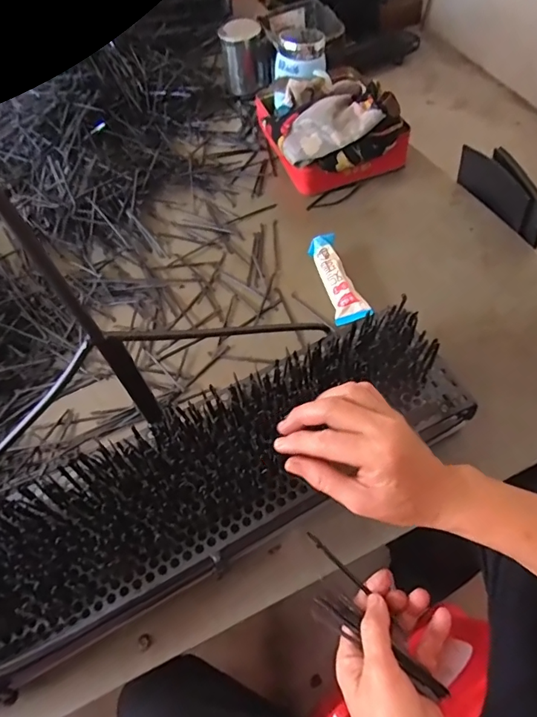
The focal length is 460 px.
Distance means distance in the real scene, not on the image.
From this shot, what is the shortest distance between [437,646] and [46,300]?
62.8cm

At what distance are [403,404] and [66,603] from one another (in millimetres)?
352

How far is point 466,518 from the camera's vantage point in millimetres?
328

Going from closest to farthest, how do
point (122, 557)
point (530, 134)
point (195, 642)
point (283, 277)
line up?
point (122, 557) < point (195, 642) < point (283, 277) < point (530, 134)

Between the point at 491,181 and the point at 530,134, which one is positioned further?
the point at 530,134

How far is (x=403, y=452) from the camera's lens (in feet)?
1.03

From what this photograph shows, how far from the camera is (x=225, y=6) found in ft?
3.47

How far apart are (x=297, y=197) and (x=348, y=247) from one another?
142 millimetres

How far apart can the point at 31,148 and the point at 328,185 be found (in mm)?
552

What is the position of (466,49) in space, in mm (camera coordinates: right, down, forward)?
(914, -1425, 2118)

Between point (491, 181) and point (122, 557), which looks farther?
point (491, 181)

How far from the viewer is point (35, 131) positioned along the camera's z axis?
0.83m

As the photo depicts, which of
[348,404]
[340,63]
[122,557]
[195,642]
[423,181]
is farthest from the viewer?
[340,63]

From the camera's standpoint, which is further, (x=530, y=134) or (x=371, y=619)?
(x=530, y=134)

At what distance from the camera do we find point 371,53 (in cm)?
205.9

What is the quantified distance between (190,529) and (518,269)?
535 millimetres

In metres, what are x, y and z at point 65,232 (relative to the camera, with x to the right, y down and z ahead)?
(-0.317, -0.196, 0.714)

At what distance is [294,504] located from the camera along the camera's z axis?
0.42m

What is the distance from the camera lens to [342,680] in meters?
0.33

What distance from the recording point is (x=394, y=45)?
6.358 ft

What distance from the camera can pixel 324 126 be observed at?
668 millimetres

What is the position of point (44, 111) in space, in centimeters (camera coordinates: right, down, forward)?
(-39.7, -43.7, 81.4)

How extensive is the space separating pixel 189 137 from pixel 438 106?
1.16 metres
